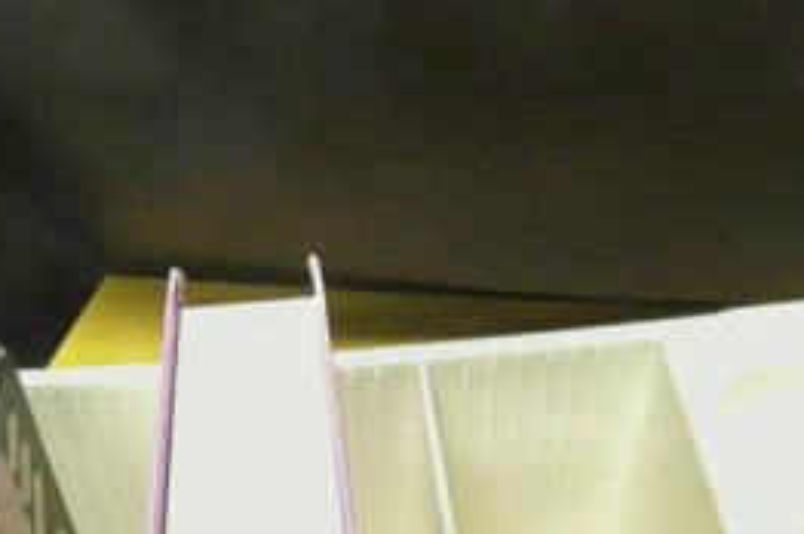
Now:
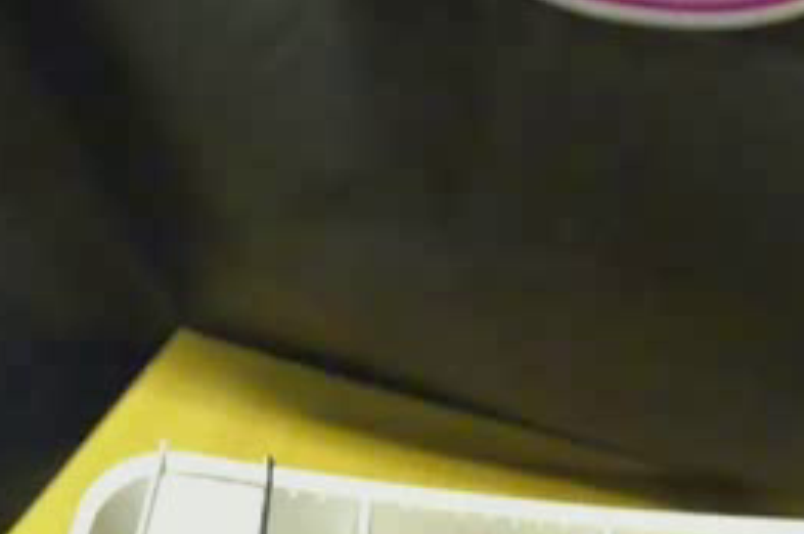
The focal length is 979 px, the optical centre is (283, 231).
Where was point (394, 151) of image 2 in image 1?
[190, 51]
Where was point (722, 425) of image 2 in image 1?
[630, 244]
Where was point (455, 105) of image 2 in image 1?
out of view
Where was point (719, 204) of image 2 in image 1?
[518, 22]
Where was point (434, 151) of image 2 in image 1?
[225, 41]
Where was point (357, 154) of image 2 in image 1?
[159, 63]
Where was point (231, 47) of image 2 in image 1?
out of view
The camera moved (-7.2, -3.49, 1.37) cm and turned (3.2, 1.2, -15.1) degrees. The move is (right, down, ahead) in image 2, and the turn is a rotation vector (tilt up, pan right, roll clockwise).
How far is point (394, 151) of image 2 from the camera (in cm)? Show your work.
Match in image 1: (190, 51)
Lens distortion: too large to triangulate
Estimated depth ≈ 39.4 cm
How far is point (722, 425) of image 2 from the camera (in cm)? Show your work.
Match in image 1: (630, 244)
Lens distortion: too large to triangulate
Estimated depth ≈ 45.6 cm
